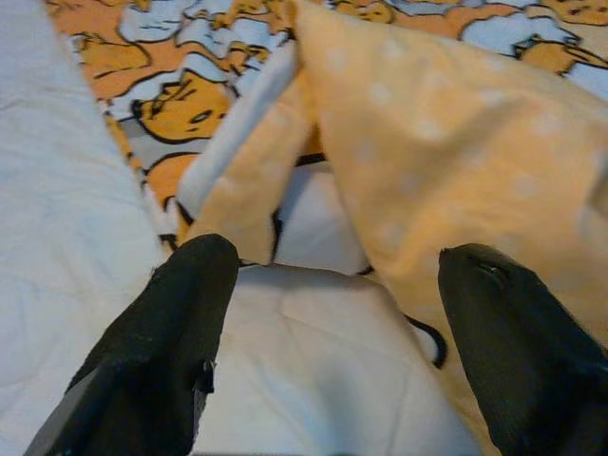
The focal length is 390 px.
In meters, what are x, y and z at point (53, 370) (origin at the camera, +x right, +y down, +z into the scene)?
(-0.171, 0.095, 0.260)

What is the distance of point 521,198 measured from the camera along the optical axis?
0.16m

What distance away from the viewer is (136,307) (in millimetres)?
68

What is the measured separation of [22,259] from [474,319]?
0.37m

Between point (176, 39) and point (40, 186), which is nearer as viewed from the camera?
point (40, 186)

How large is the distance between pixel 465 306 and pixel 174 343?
2.49 inches

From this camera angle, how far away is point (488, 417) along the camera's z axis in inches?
2.98

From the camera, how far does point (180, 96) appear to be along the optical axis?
0.44m

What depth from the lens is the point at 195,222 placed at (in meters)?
0.23

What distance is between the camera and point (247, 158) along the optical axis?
207 mm

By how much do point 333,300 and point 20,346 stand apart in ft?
0.74

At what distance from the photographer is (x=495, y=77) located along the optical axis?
176mm

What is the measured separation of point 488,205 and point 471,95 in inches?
1.98

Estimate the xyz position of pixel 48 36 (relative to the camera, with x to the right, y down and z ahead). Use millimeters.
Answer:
(-418, -316, 624)

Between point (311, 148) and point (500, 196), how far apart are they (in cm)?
9.7

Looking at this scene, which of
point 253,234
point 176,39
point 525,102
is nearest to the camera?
point 525,102

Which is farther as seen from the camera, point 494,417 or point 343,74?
point 343,74

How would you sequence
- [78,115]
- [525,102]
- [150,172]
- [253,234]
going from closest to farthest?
[525,102] < [253,234] < [150,172] < [78,115]

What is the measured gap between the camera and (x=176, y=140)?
1.265 feet

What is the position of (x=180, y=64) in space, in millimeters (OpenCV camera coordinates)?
(-161, -212, 490)

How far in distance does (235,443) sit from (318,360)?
2.73 inches

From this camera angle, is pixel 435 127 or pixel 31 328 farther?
pixel 31 328

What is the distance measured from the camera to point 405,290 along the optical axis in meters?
0.20
